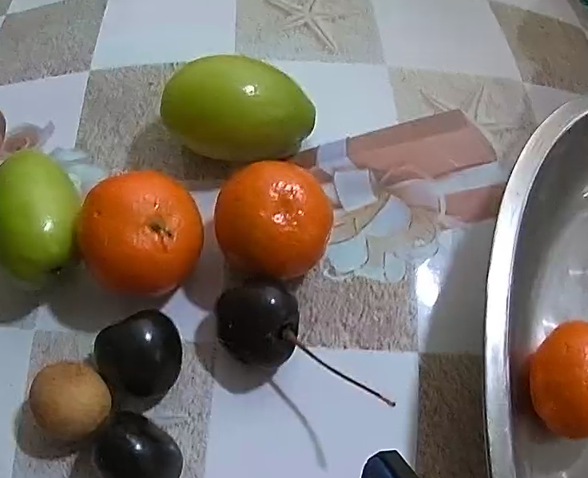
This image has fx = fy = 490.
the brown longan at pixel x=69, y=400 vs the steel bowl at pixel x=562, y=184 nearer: The brown longan.
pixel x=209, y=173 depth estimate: 18.2 cm.
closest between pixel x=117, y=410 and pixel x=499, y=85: Pixel x=117, y=410.
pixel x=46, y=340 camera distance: 15.2 cm.
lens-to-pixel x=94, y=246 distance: 13.5 cm.
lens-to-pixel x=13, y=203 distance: 13.9 cm.
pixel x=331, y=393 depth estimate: 14.9 cm.
